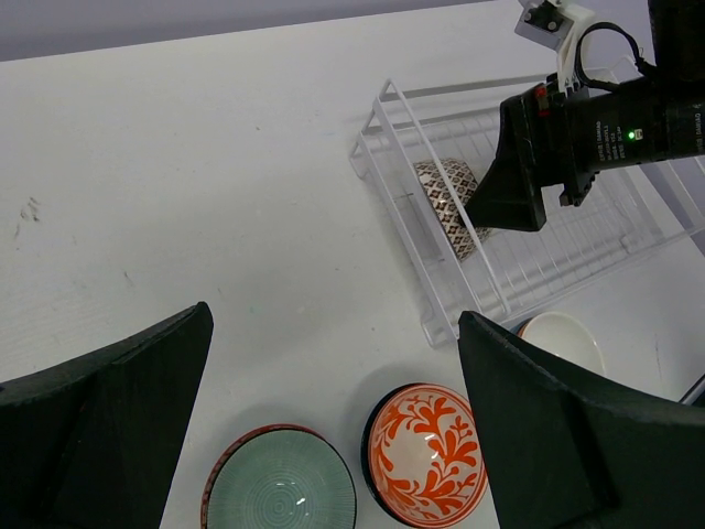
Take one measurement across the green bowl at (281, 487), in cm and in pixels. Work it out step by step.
Real size ≈ 10.7 cm
Edge pixels: (210, 476), (350, 476)
Size in the image = 350 − 210 = 140 px
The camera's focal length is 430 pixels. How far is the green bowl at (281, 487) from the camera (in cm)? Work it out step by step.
Depth = focal length × real size ÷ size in the image = 430 × 10.7 ÷ 140 = 32.9 cm
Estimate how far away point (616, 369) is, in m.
0.56
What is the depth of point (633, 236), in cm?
66.9
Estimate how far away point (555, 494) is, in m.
0.08
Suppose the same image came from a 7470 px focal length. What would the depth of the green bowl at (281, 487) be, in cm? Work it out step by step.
Depth = focal length × real size ÷ size in the image = 7470 × 10.7 ÷ 140 = 570.9 cm
